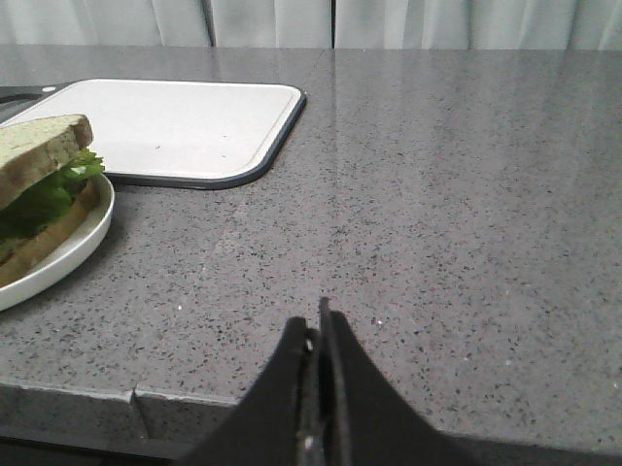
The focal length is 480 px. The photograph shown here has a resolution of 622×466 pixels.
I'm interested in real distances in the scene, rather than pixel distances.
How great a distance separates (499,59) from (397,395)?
0.667 m

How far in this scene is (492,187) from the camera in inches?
14.84

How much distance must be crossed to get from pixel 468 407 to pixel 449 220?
0.152m

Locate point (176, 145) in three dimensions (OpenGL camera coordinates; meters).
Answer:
(-0.124, 0.072, -0.451)

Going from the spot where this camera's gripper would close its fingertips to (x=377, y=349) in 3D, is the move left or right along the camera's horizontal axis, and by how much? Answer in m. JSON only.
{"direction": "right", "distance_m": 0.033}

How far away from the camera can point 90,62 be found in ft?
2.333

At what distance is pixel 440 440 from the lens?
0.214 ft

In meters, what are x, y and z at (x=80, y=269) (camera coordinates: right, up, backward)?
(-0.147, -0.031, -0.312)

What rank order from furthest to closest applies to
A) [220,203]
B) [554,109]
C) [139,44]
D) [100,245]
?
[139,44] > [554,109] > [220,203] > [100,245]

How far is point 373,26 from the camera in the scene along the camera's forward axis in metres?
0.713

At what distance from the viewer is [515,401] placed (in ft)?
0.722

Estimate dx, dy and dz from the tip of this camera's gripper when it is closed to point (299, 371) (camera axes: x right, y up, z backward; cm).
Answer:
(-0.4, 0.5, 3.0)

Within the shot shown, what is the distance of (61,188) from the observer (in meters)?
0.315

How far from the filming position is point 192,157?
1.402 ft

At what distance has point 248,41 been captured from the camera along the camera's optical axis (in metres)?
0.769

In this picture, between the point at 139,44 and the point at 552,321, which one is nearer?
the point at 552,321

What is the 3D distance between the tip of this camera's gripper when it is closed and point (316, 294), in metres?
0.168

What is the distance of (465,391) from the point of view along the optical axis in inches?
8.86

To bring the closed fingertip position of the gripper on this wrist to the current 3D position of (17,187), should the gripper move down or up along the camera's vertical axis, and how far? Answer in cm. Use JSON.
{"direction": "up", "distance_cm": 5.2}

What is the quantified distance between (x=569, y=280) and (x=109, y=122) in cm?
44.6

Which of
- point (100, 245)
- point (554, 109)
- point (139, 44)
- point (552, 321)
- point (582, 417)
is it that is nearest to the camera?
point (582, 417)

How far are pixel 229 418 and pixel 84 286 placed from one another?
0.846ft

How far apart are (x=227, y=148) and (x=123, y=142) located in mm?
106

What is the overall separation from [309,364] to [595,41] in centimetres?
75.2

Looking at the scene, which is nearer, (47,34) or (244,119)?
(244,119)

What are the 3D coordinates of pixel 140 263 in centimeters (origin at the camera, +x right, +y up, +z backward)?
(-11.0, -2.7, -31.5)
